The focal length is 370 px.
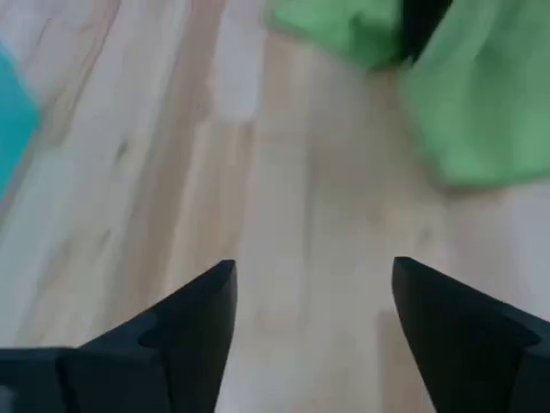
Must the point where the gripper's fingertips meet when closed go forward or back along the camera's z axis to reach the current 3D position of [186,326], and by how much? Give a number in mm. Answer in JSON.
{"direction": "back", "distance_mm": 44}

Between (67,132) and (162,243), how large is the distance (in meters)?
0.14

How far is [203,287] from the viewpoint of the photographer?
0.08 m

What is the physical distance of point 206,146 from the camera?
28.9 cm

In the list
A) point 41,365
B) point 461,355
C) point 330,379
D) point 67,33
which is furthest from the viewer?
point 67,33

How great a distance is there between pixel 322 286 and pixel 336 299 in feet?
0.04

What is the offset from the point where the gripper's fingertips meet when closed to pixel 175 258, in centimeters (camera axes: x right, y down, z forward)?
(-7.7, 1.4, 13.6)

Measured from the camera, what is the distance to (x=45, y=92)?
333 millimetres

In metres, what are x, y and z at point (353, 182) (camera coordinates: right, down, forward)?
(0.056, -0.017, 0.263)

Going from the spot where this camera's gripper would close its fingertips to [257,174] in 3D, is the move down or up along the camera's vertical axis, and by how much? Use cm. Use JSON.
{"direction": "up", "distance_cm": 4.3}

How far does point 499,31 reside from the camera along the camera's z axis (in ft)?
0.97

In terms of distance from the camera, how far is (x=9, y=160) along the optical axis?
0.936 feet

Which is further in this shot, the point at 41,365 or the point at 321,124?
the point at 321,124

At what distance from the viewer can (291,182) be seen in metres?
0.27

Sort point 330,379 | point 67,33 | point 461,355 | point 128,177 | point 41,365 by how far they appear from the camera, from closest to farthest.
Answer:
point 41,365 → point 461,355 → point 330,379 → point 128,177 → point 67,33

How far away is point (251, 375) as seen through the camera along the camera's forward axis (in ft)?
0.68

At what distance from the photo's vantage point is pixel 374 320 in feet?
0.71

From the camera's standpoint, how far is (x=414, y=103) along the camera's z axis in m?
0.28

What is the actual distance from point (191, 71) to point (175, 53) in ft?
0.10

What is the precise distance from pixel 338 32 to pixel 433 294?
0.31m

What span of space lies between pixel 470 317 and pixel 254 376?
0.17 meters

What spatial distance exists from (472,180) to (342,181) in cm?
8.9

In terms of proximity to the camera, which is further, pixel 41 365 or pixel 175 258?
pixel 175 258

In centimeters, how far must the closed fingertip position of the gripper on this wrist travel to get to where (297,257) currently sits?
13.1

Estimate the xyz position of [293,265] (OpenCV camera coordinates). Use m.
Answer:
(0.012, 0.038, 0.237)

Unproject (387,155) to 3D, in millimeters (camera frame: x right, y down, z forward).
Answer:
(83, -37, 272)

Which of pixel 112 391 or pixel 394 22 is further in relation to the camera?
pixel 394 22
